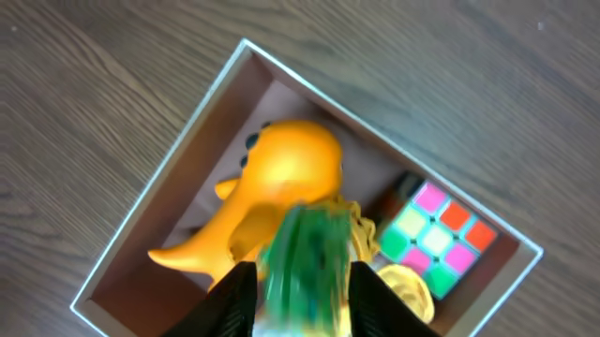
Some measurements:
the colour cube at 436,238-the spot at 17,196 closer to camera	colour cube at 436,238
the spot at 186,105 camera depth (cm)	26
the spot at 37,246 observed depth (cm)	28
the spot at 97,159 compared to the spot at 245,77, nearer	spot at 245,77
